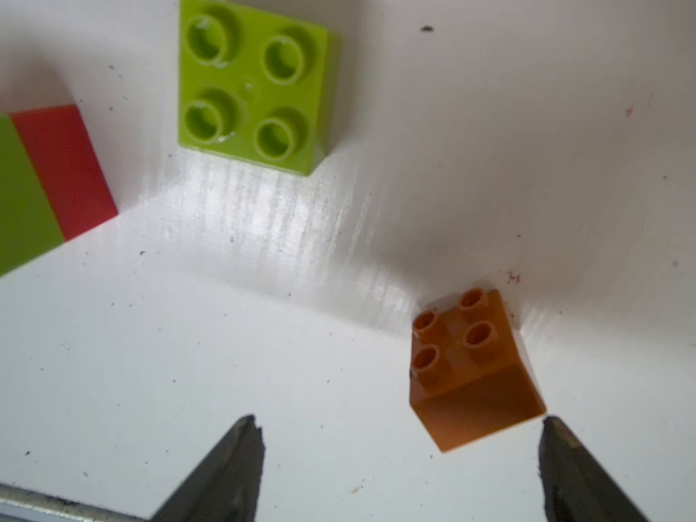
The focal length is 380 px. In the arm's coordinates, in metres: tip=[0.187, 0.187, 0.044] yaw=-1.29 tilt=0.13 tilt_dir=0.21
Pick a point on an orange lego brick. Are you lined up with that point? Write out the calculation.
Orange lego brick: pixel (474, 371)
Going straight down, the gripper lands at: (398, 343)
Gap right in the picture: about 0.019 m
Gap up in the picture: about 0.015 m (measured parallel to the ground, though from here the point appears below the landing spot)
Picture right, in the arm's axes = (cos(yaw), sin(yaw)) = (cos(-1.29), sin(-1.29)) = (0.277, -0.961)
Picture up, in the arm's axes = (-sin(yaw), cos(yaw)) = (0.961, 0.277)
Move = gap right * picture right + gap up * picture up = 0.019 * (0.277, -0.961) + 0.015 * (0.961, 0.277) = (0.020, -0.014) m
New position = tip + move = (0.187, 0.187) + (0.020, -0.014) = (0.207, 0.173) m
Distance to move = sqrt(0.020^2 + (-0.014)^2) = 0.024 m
Lined up (within 0.02 m)? 0.024 >= 0.02, so no
